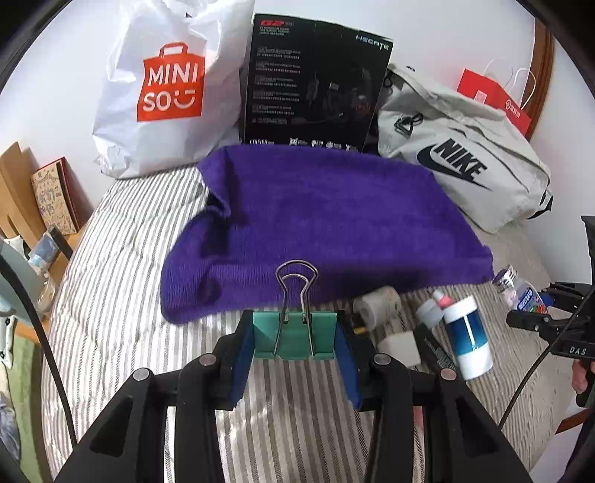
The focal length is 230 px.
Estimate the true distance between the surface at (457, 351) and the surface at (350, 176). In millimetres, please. 268 mm
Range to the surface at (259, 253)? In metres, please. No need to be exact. 0.21 m
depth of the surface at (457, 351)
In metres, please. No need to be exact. 0.16 m
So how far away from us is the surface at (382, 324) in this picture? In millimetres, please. 172 mm
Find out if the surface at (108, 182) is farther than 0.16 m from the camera yes
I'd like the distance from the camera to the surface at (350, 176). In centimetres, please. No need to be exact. 31 cm
